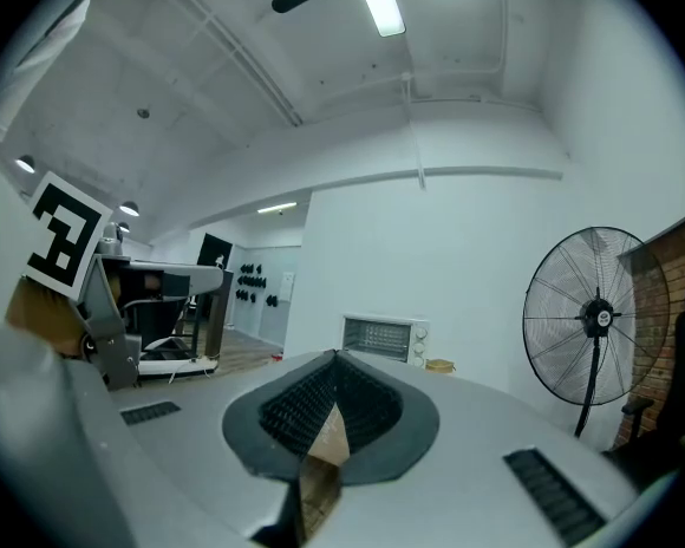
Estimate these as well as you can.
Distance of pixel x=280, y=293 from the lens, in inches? Somewhere near 140.8 inches.
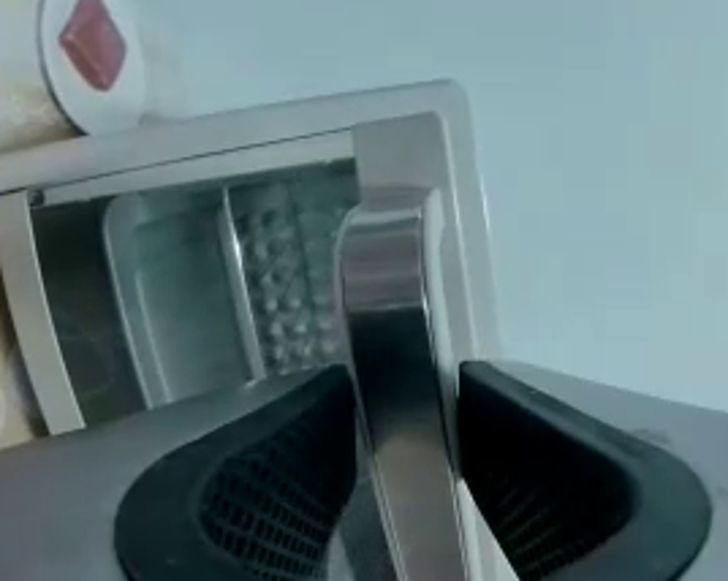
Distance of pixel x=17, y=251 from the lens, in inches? Somewhere near 7.1 inches.
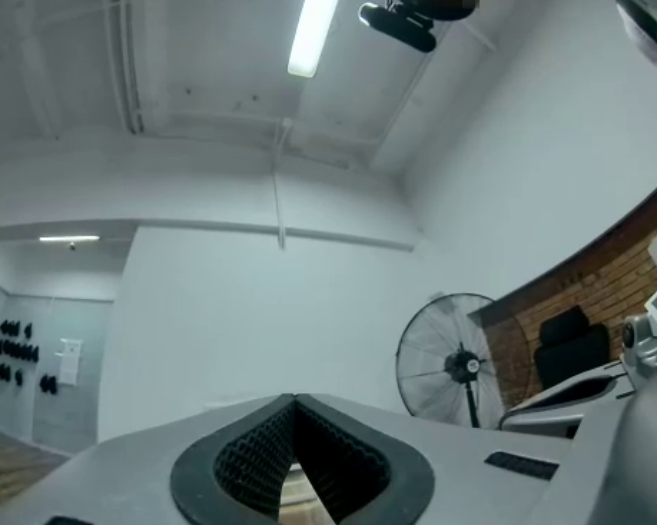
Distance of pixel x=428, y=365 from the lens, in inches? Somewhere near 40.0 inches.
